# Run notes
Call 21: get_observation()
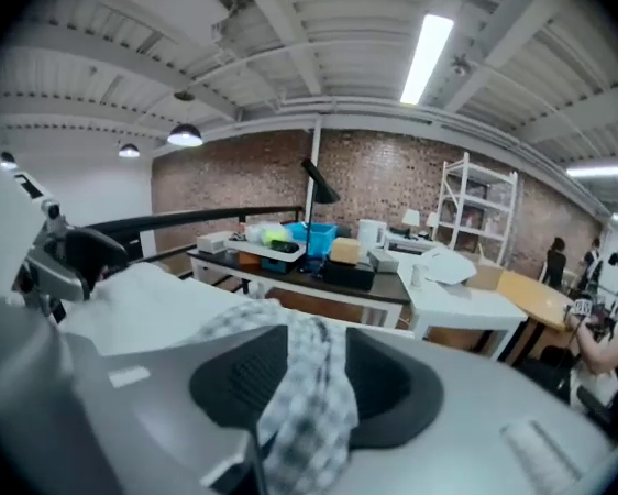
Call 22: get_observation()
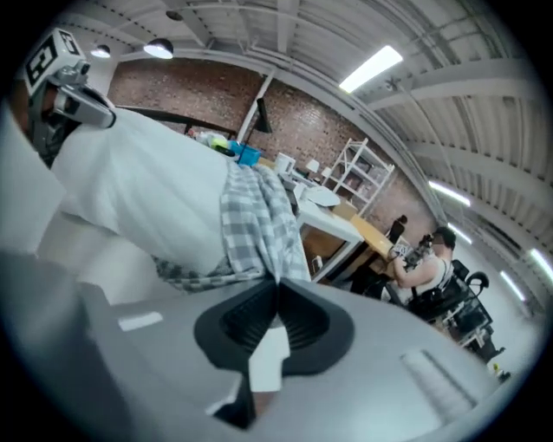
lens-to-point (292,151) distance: 2.64 m
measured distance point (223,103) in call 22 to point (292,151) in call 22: 1.88 m
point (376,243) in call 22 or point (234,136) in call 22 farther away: point (234,136) in call 22
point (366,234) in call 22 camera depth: 1.09 m
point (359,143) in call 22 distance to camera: 2.12 m
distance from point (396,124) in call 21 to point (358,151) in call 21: 0.79 m
